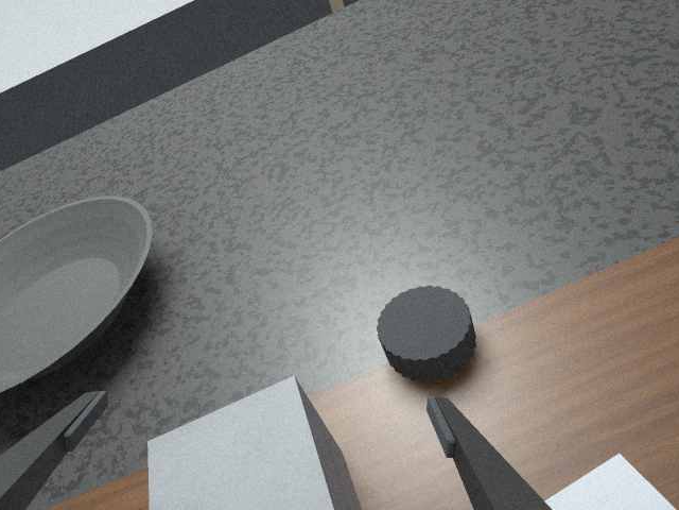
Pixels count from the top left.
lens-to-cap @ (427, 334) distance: 200 mm
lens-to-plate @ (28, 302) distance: 313 mm
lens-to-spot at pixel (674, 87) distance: 278 mm
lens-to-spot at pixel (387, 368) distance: 211 mm
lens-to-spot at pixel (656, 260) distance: 210 mm
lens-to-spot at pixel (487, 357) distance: 202 mm
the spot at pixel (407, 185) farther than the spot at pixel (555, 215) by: 46 mm
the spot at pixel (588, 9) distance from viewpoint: 358 mm
